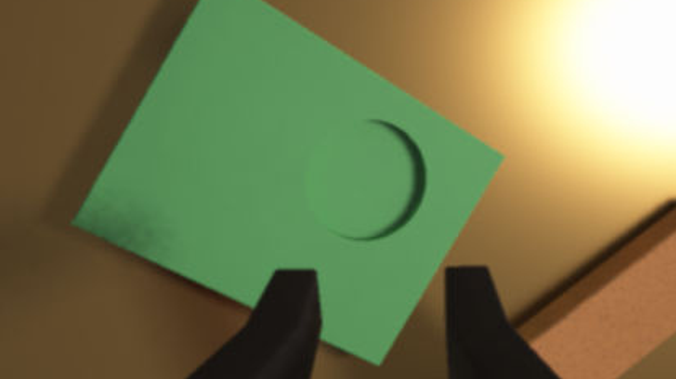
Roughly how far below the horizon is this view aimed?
Around 74 degrees.

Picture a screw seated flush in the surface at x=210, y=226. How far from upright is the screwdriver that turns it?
Around 0 degrees.

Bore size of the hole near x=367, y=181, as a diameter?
Around 1.6 inches.

